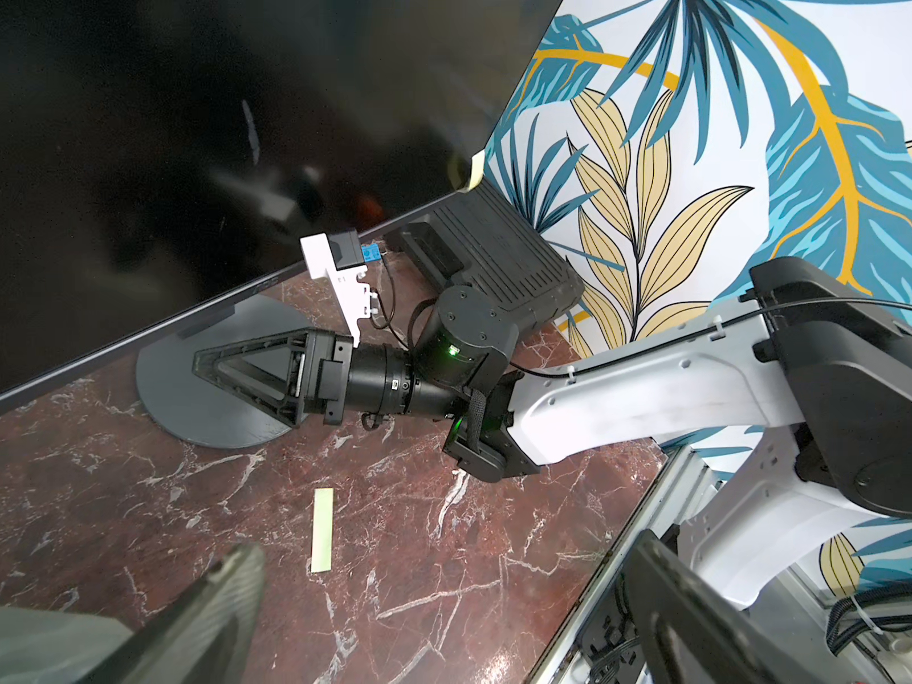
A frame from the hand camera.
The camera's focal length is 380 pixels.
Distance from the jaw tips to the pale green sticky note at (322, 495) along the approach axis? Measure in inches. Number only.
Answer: 9.5
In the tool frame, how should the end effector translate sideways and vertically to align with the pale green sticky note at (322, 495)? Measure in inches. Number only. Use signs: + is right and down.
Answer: (-5.3, 9.6)
